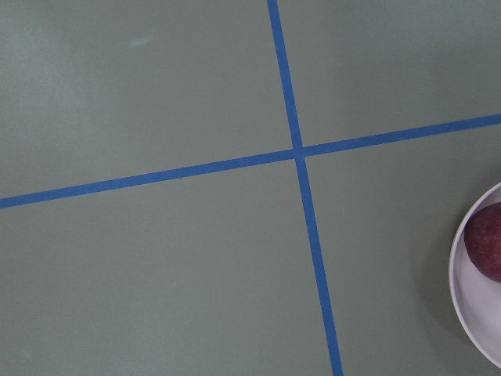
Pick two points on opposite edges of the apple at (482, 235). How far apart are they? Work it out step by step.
Actual size ≈ 5.9 cm
Edges: (482, 208), (482, 273)
Size in pixels = 273 - 208 = 65 px
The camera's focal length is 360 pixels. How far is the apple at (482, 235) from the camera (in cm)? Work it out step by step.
Distance = focal length · actual size / size in pixels = 360 · 5.9 / 65 = 32.7 cm
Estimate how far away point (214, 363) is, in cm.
36.3
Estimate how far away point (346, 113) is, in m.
0.37
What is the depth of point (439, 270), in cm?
36.0
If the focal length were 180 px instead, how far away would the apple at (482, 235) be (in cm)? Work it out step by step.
Distance = focal length · actual size / size in pixels = 180 · 5.9 / 65 = 16.3 cm
